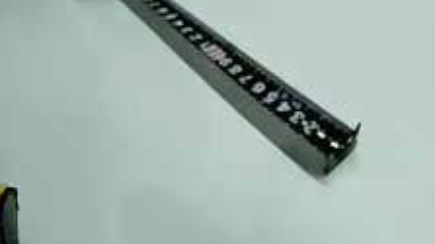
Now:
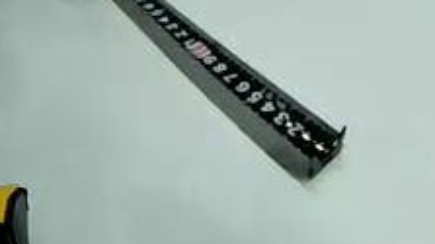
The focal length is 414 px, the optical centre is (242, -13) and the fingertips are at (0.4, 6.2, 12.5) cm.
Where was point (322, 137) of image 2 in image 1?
[337, 135]
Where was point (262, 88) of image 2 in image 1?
[277, 89]
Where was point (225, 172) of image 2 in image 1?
[241, 170]
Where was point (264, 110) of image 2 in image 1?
[280, 109]
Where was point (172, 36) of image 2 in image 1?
[187, 38]
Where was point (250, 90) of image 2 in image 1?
[266, 91]
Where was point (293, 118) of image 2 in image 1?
[308, 117]
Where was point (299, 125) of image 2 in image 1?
[314, 124]
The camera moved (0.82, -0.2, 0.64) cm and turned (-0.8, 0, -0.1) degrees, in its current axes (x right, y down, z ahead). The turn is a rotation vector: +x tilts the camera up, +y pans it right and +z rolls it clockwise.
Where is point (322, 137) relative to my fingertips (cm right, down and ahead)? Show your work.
Same point in image 1: (337, 135)
Lens distortion: too large to triangulate
Depth ≈ 19.0 cm
Right of the camera ≈ 3.9 cm
Down from the camera ≈ 7.3 cm
From the fingertips = (right, down, depth) − fingertips = (3.9, 7.3, 19.0) − (0.4, 6.2, 12.5) = (3.5, 1.1, 6.5) cm
Between the fingers? no
